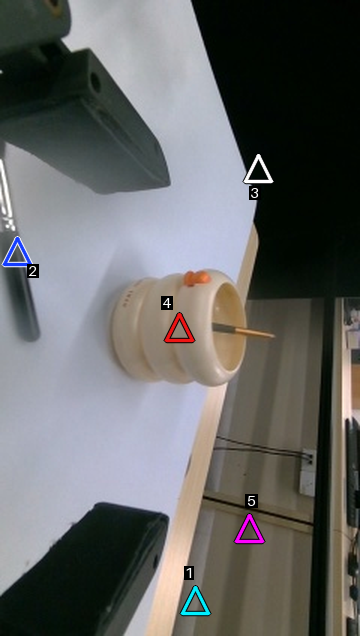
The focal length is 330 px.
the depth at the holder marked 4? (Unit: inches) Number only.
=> 10.1
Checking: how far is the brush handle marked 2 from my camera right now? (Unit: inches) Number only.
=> 8.4
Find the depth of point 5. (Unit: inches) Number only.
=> 50.5
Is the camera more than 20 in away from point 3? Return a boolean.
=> True
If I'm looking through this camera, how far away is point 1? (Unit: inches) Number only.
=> 48.2
